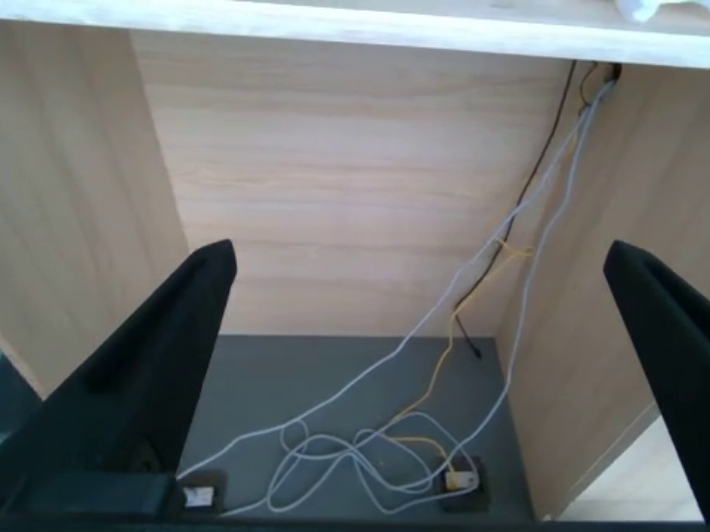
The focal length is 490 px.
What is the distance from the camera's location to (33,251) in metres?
0.588

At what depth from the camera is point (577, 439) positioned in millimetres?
843

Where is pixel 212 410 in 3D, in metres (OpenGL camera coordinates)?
(-0.318, -0.326, -1.154)

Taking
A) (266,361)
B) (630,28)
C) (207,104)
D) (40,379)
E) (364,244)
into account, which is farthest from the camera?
(266,361)

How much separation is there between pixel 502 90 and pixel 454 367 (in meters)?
0.669

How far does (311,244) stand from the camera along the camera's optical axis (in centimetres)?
107.8

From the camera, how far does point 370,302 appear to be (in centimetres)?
120.2

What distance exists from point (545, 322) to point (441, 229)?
281mm

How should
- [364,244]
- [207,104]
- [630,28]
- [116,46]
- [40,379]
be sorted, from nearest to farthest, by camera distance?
[630,28], [40,379], [116,46], [207,104], [364,244]

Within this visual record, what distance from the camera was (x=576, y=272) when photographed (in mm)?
866

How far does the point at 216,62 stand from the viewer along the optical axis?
813mm

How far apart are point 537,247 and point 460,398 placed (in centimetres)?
40.2

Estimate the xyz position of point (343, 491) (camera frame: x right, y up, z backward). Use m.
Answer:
(-0.021, -0.470, -1.043)

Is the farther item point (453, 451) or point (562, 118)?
point (453, 451)

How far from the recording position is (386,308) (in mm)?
1220

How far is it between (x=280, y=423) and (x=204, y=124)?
650 mm

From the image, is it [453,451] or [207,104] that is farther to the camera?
[453,451]

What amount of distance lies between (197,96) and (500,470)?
95.0 cm

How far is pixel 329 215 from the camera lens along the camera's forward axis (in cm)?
102.1

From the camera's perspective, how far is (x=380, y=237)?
1062 mm

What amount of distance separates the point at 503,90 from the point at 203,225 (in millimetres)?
628

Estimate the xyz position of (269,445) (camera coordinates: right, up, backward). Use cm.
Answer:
(-18.2, -39.2, -110.3)

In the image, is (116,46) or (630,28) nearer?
(630,28)
